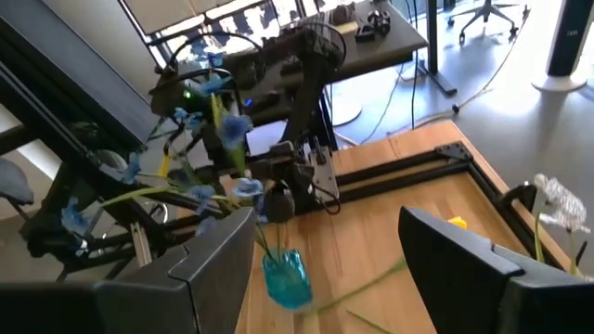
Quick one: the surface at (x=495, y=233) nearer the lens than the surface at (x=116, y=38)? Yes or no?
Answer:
yes
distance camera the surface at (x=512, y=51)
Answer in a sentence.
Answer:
The surface at (x=512, y=51) sits about 248 centimetres away.
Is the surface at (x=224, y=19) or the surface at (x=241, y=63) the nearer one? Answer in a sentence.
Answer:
It's the surface at (x=241, y=63).
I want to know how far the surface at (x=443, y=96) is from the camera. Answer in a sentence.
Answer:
The camera is 230 centimetres from the surface at (x=443, y=96).
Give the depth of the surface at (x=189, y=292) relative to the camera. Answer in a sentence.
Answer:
It's roughly 6 centimetres from the lens.
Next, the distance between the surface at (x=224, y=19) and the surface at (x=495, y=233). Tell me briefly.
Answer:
Somewhere around 307 centimetres.
